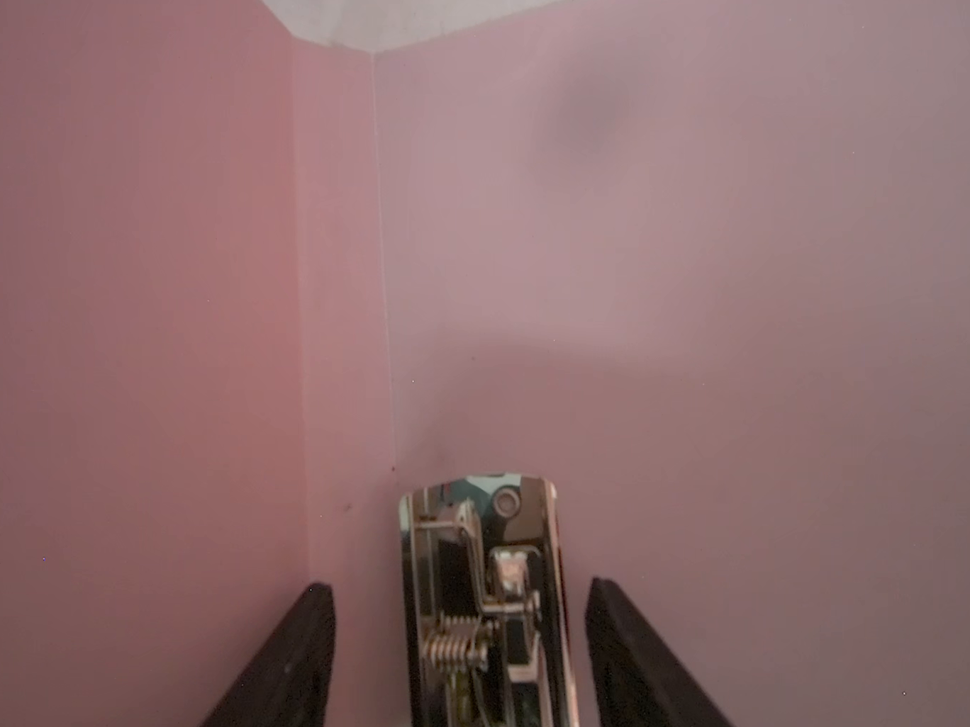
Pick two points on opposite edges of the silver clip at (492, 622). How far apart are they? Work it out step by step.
Actual size ≈ 3.3 cm
Opposite edges: (407, 628), (565, 617)
Apparent size = sqrt((565 - 407)^2 + (628 - 617)^2) = 158 px
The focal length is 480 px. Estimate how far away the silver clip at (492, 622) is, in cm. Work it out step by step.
Distance = focal length * actual size / apparent size = 480 * 3.3 / 158 = 10.0 cm
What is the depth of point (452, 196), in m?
0.115
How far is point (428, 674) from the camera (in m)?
0.095
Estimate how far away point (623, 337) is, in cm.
10.4
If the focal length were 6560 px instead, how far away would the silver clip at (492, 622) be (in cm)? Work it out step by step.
Distance = focal length * actual size / apparent size = 6560 * 3.3 / 158 = 137.0 cm
